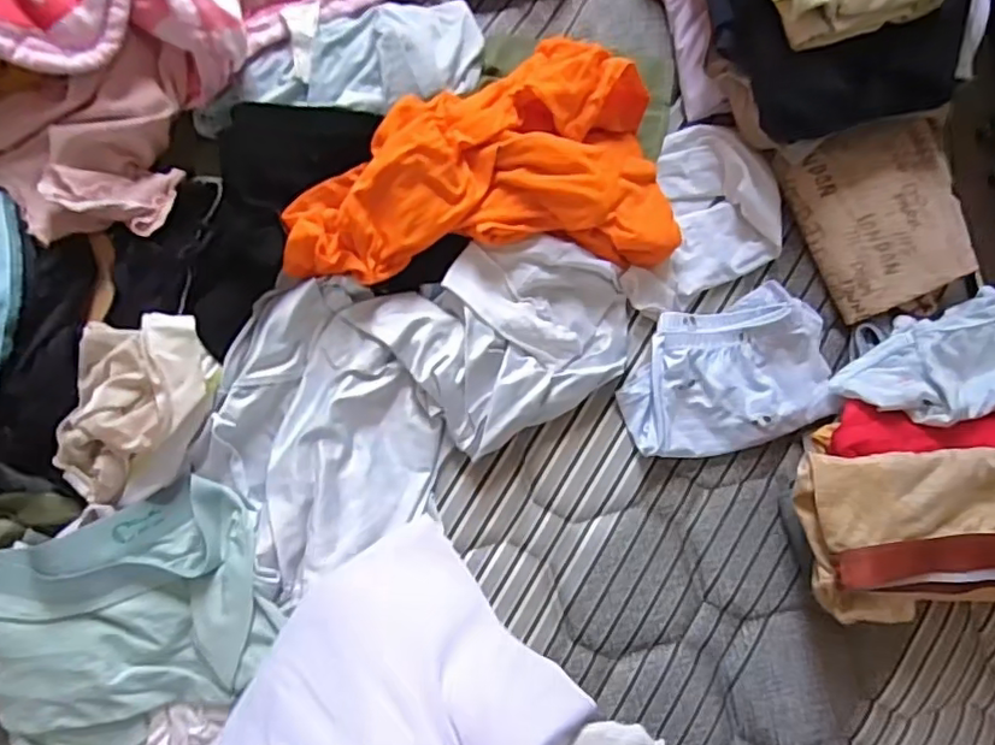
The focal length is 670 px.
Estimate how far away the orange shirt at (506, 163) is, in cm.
53.6
